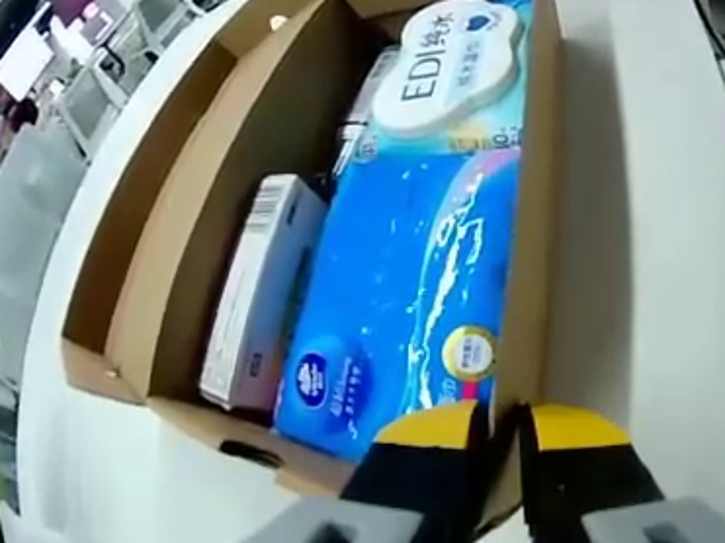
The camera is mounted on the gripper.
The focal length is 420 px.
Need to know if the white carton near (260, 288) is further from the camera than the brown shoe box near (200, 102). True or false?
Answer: False.
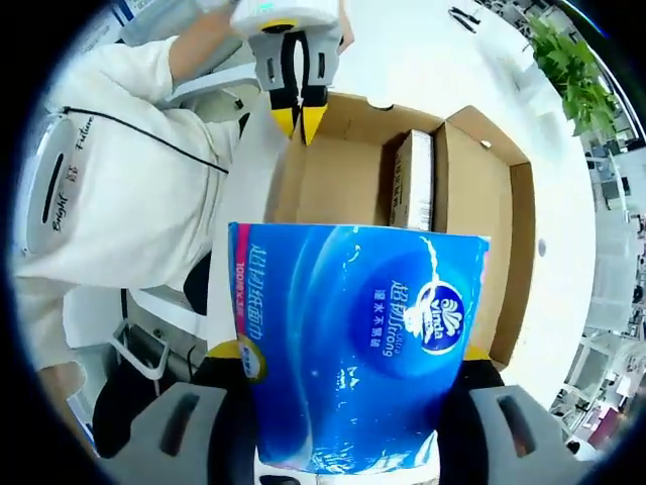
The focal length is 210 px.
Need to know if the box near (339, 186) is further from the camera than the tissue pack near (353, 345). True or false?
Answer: True.
